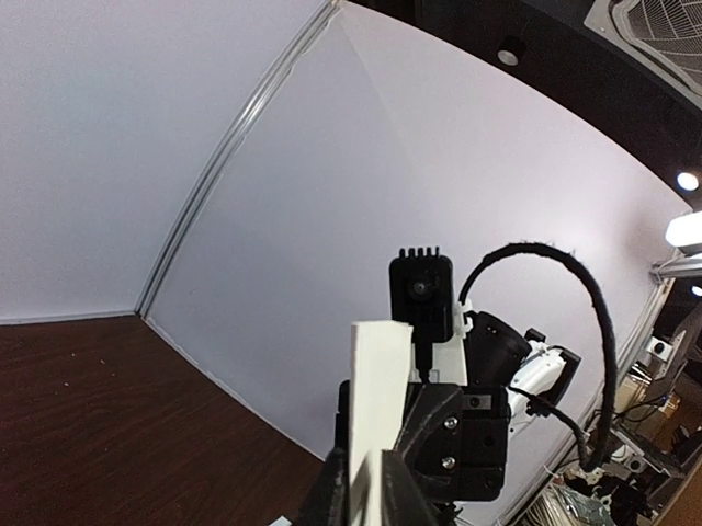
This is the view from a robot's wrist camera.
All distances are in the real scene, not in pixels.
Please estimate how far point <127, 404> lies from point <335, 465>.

58.1cm

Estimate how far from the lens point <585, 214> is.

69.1cm

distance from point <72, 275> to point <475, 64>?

98.3cm

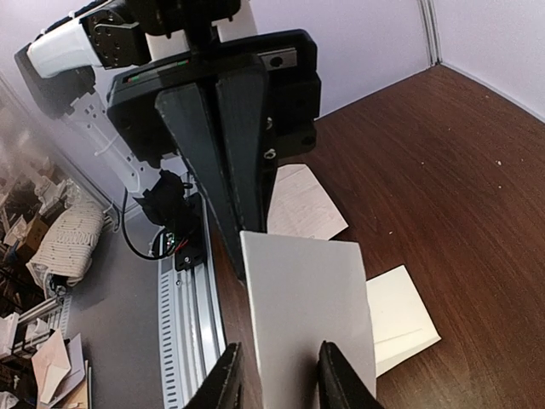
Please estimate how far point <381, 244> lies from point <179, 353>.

35.6cm

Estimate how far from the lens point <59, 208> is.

106.7cm

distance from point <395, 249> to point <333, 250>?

30.2cm

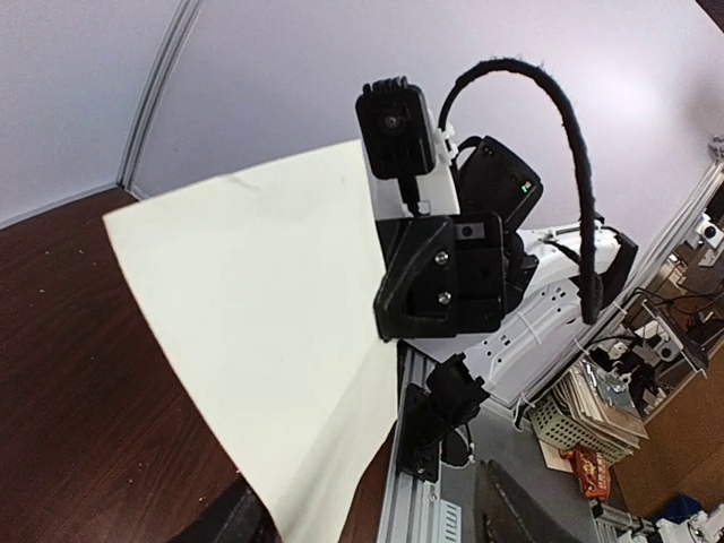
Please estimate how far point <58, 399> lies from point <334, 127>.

58.5cm

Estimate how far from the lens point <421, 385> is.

69.7cm

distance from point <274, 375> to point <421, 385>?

64.8cm

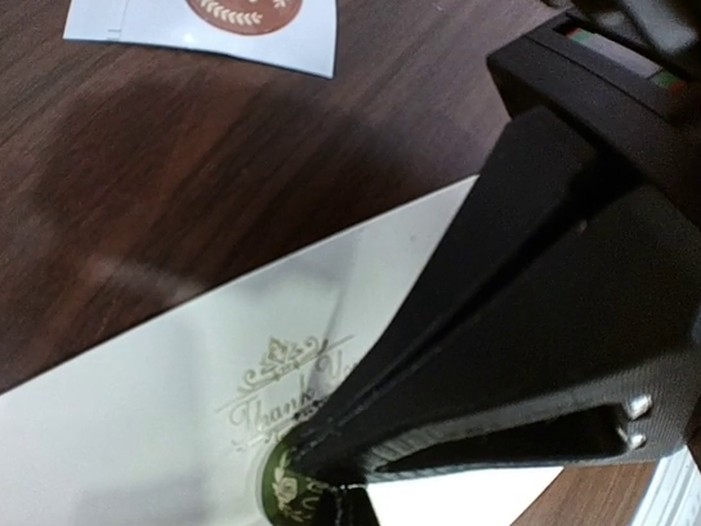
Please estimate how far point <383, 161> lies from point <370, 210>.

1.4cm

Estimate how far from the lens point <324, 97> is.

10.3cm

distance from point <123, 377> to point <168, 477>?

2.4cm

